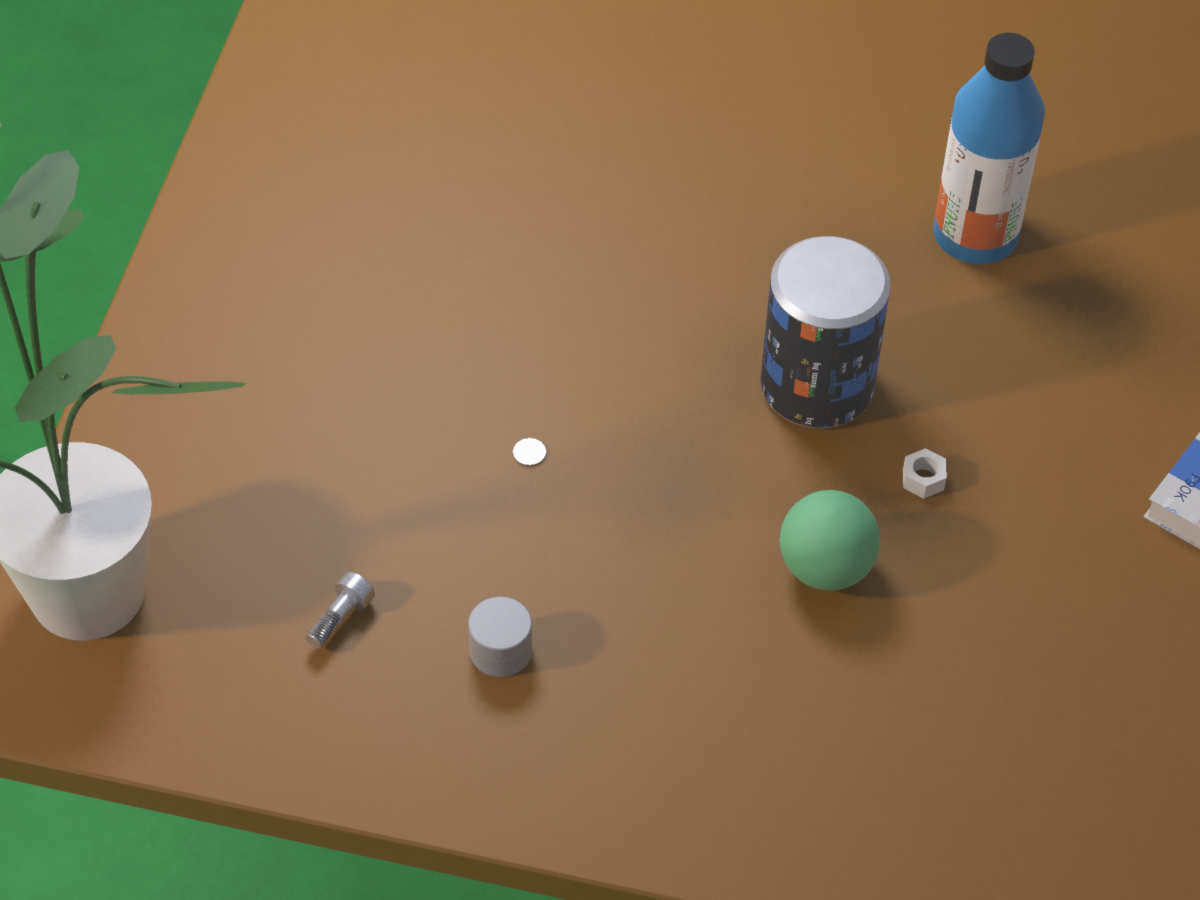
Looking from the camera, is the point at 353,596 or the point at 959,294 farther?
the point at 959,294

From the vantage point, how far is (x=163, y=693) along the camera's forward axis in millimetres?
1614

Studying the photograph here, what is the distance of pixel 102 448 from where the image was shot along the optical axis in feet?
5.29

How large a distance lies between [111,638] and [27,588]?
0.248 feet

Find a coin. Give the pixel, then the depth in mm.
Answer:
(529,452), 1721 mm

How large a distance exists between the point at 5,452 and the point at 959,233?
4.538 feet

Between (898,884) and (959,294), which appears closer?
(898,884)

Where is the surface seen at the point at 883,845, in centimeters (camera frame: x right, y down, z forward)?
(16.3, 22.8, 156.0)

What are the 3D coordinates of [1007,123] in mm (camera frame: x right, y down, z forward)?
(259, -207, 1718)

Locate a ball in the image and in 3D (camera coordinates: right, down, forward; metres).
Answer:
[829, 540], at (0.137, 0.054, 1.619)

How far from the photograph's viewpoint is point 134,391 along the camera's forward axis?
56.08 inches

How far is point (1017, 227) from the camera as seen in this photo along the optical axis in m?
1.81

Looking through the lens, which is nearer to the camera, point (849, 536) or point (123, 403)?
point (849, 536)

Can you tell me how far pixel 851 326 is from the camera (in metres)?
1.65

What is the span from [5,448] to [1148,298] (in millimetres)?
1463

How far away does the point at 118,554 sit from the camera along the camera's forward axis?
5.138 ft

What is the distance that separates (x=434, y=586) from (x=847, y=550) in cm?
25.4

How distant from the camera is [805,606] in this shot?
165.7cm

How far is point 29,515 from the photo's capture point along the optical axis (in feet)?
5.19
